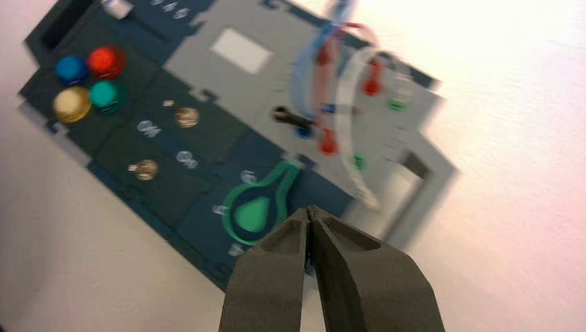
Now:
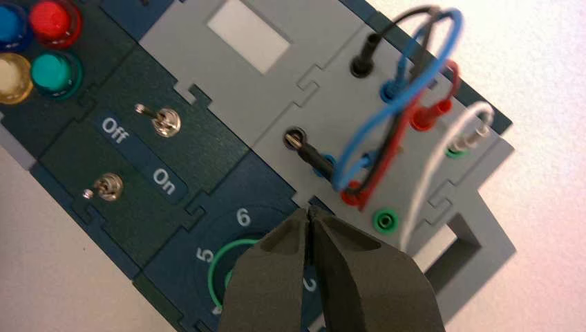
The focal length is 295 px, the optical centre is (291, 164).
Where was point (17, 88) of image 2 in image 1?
[78, 109]
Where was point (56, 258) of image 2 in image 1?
[97, 261]
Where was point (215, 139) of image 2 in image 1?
[223, 123]
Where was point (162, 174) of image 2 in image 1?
[186, 154]
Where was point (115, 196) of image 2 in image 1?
[150, 176]
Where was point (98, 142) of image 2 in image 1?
[137, 138]
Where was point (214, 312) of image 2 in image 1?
[230, 253]
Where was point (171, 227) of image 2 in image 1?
[194, 192]
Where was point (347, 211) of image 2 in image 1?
[326, 160]
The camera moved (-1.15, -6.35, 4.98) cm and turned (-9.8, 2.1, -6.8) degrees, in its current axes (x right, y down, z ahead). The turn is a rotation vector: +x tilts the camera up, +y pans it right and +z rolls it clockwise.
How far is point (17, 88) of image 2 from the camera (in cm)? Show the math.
In image 1: (78, 109)
Lens distortion: small
Without the rotation = (78, 109) rotated by (9.8, -2.1, 6.8) degrees = (60, 24)
Shift in y = 24 - 88 = -64 px
Pixels from centre = 24 - 164 = -140 px
Depth = (focal length * move down - pixels from centre * move ahead) / shift = (295 * (-6.35) - (-140) * 4.98) / (-64) = (-1873.25 - (-697.2)) / (-64) = -1176.05 / (-64) = 18.4 cm
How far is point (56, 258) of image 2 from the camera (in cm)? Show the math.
In image 1: (97, 261)
Lens distortion: small
Without the rotation = (97, 261) rotated by (9.8, -2.1, 6.8) degrees = (81, 186)
Shift in y = 186 - 258 = -72 px
Pixels from centre = 186 - 164 = 22 px
Depth = (focal length * move down - pixels from centre * move ahead) / shift = (295 * (-6.35) - 22 * 4.98) / (-72) = (-1873.25 - 109.56) / (-72) = -1982.81 / (-72) = 27.5 cm
